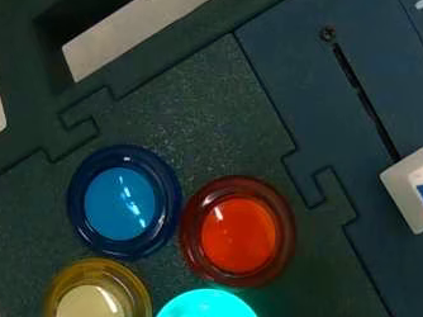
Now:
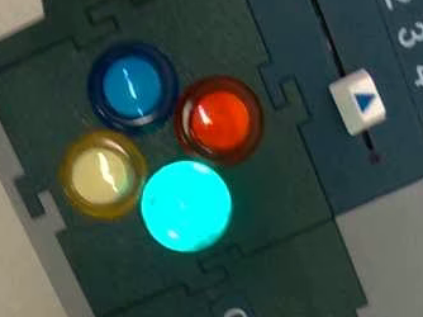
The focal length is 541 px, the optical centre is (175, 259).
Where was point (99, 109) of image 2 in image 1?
[83, 233]
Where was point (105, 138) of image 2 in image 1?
[96, 269]
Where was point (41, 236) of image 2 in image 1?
out of view
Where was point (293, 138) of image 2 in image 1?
[337, 245]
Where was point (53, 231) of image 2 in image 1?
out of view
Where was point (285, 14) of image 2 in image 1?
[309, 88]
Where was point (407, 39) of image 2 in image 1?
out of view
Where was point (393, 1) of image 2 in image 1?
out of view
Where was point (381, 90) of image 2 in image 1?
out of view
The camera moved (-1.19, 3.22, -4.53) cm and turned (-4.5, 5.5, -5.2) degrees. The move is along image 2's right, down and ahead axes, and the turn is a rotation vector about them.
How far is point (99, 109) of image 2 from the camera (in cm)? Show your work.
Match in image 1: (83, 233)
Lens distortion: small
With the camera's turn undone = (83, 233) rotated by (4.5, -5.5, 5.2) degrees = (32, 178)
Parallax in y = 178 − 109 = 69 px
Pixels from centre = 178 − 259 = -81 px
Depth = (focal length × move down − pixels from centre × move ahead) ÷ parallax = (541 × 3.22 − (-81) × (-4.53)) ÷ 69 = (1742.02 − 366.93) ÷ 69 = 1375.09 ÷ 69 = 19.9 cm
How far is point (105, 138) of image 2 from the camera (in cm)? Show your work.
Match in image 1: (96, 269)
Lens distortion: small
With the camera's turn undone = (96, 269) rotated by (4.5, -5.5, 5.2) degrees = (43, 217)
Parallax in y = 217 − 138 = 79 px
Pixels from centre = 217 − 259 = -42 px
Depth = (focal length × move down − pixels from centre × move ahead) ÷ parallax = (541 × 3.22 − (-42) × (-4.53)) ÷ 79 = (1742.02 − 190.26) ÷ 79 = 1551.76 ÷ 79 = 19.6 cm
